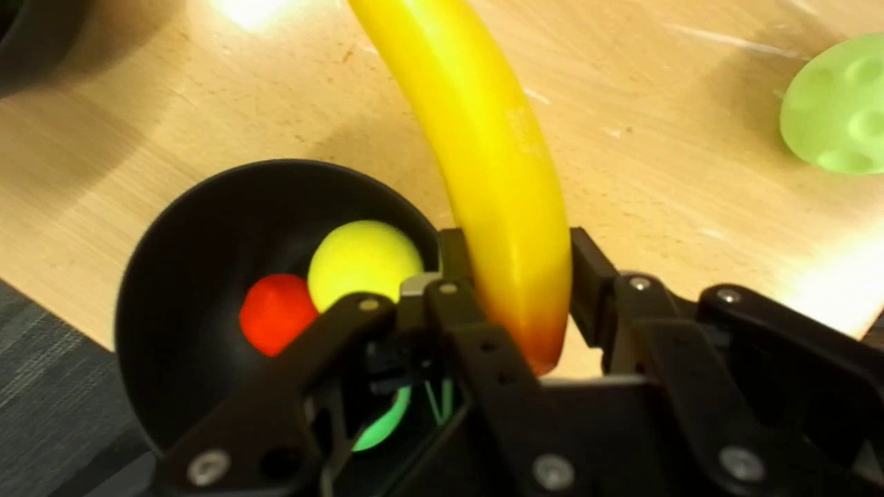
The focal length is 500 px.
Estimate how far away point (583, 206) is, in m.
0.290
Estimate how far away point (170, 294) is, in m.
0.255
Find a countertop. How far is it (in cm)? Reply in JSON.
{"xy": [676, 173], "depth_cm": 28.4}
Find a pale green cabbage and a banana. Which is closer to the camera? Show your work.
Pale green cabbage: at (839, 110), depth ≈ 23.7 cm
Banana: at (494, 159), depth ≈ 14.5 cm
Depths: 14.5 < 23.7
Closer to the camera: banana
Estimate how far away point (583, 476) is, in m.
0.068
